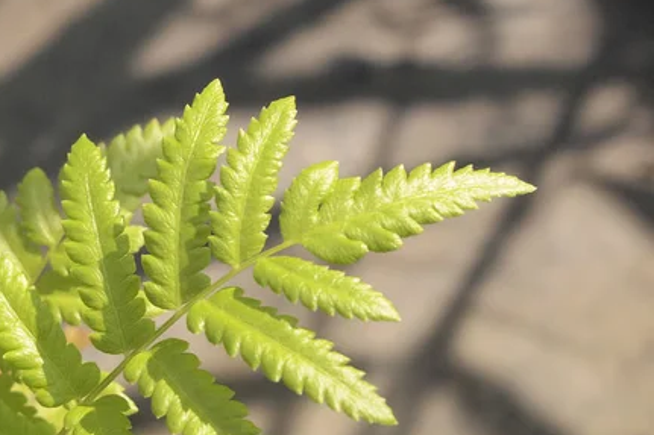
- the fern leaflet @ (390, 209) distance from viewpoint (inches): 12
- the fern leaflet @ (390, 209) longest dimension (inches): 2
